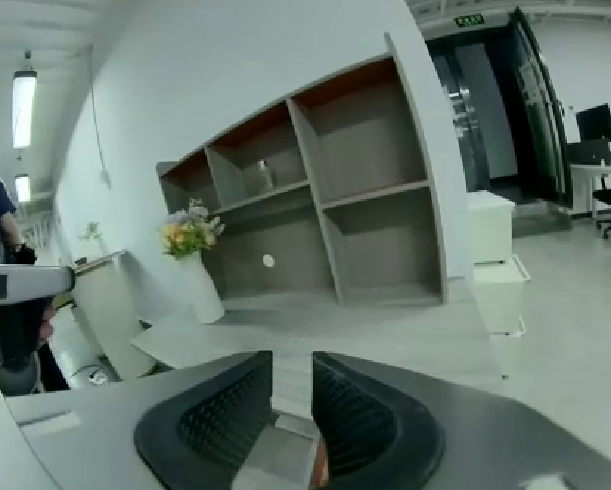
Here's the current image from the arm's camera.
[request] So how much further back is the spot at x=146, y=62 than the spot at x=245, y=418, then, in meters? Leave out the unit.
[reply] 0.668
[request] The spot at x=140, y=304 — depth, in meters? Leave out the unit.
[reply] 1.490
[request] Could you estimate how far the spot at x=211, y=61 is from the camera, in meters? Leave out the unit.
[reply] 0.620
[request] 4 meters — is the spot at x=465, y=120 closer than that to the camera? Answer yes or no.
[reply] yes
